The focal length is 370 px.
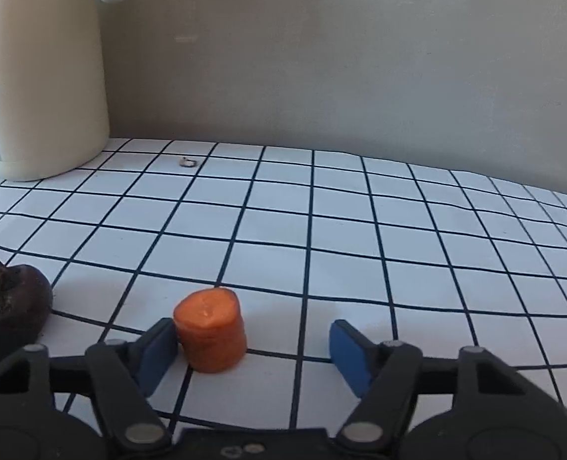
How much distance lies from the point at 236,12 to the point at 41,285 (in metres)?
0.290

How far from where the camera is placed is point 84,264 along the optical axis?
19.8 cm

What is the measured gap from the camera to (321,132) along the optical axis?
1.205ft

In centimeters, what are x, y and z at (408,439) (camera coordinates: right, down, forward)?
(2.2, 3.5, 5.3)

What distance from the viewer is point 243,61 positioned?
0.334 m

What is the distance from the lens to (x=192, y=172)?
299mm

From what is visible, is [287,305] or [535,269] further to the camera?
[535,269]

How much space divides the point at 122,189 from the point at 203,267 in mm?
117

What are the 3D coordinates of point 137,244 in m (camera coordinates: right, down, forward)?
(-0.090, 0.009, 0.218)

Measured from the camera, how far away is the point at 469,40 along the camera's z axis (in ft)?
0.972

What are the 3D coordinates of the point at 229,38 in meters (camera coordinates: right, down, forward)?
(-0.049, -0.185, 0.322)

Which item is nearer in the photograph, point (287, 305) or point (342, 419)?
point (342, 419)

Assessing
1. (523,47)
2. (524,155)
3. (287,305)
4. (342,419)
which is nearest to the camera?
(342,419)

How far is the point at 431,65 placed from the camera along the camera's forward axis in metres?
0.316

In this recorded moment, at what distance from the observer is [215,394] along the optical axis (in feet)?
0.462

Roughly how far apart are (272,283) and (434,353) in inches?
3.67

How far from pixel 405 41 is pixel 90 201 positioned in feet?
1.022

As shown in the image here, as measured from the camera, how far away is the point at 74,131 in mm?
280

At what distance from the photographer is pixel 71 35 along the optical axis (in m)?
0.239

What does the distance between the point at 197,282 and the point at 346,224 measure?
4.33 inches

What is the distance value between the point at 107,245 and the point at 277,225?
11.1cm

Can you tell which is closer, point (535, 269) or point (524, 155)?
point (535, 269)

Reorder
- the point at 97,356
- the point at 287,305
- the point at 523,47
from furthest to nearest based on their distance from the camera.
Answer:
1. the point at 523,47
2. the point at 287,305
3. the point at 97,356
